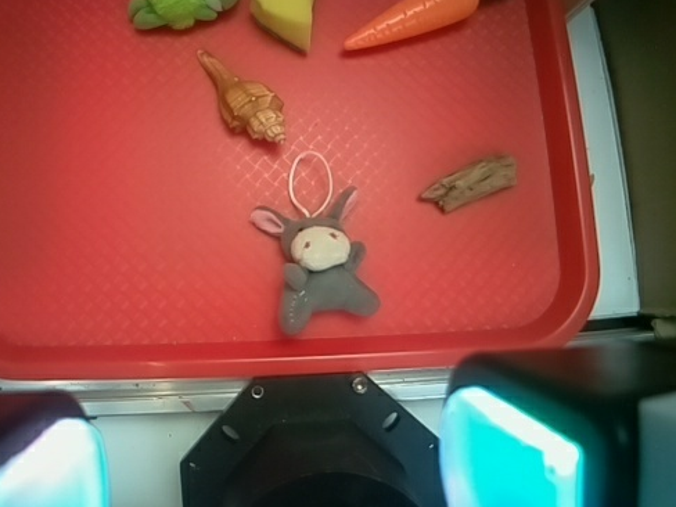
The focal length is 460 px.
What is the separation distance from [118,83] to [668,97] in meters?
0.37

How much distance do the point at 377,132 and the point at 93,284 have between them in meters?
0.22

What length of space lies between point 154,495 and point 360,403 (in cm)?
15.1

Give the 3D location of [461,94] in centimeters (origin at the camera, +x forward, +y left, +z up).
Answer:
(32.1, -8.6, 11.0)

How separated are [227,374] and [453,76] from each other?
252 mm

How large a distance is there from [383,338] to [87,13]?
31.1 centimetres

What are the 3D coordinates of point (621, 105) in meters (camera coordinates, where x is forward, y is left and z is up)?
(0.333, -0.203, 0.105)

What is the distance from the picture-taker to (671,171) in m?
0.30

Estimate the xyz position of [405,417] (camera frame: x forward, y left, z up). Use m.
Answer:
(0.291, -0.042, -0.102)

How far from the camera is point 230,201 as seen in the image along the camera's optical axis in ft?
0.99

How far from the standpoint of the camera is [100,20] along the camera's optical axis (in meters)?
0.30

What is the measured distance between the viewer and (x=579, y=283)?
12.36 inches

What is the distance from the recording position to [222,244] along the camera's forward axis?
0.30 metres

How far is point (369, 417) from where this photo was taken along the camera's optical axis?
0.943 feet

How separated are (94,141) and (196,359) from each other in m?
0.17

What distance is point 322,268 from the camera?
10.78 inches

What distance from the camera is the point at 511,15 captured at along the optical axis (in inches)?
12.96

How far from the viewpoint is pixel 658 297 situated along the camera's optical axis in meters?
0.32
